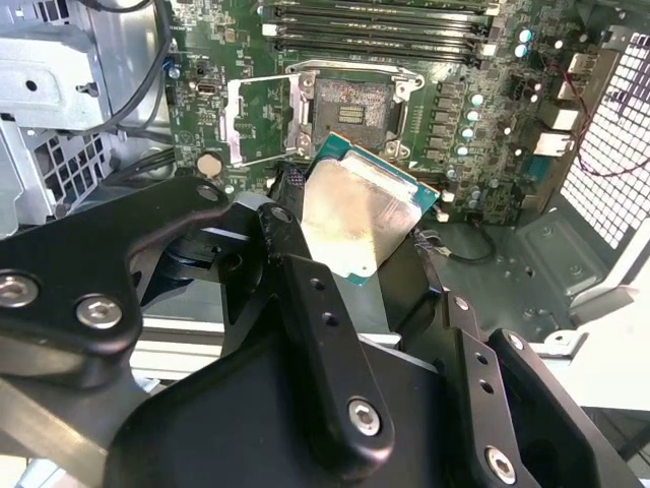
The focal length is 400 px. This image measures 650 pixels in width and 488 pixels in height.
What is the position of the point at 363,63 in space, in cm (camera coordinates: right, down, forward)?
(2.9, -12.9, 29.0)

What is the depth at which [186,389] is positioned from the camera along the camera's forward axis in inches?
2.40

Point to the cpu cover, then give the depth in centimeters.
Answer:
(262, 120), 31.7 centimeters

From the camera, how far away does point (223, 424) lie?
0.058 m

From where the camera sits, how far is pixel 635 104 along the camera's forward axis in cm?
23.8

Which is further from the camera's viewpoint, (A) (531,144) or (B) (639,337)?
(A) (531,144)

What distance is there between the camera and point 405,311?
13.0 centimetres

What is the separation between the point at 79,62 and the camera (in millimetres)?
218

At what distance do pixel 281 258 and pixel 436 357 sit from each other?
45 mm

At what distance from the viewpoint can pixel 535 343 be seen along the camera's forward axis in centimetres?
24.5

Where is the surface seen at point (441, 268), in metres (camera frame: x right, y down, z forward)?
(0.094, 0.021, 0.320)

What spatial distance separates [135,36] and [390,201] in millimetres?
265

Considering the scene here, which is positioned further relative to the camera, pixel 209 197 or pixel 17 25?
pixel 17 25

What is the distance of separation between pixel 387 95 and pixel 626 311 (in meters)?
0.209

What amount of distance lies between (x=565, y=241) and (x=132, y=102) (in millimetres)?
305

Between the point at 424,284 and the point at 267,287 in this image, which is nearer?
the point at 267,287

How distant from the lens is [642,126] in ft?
0.759

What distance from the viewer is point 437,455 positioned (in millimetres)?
70
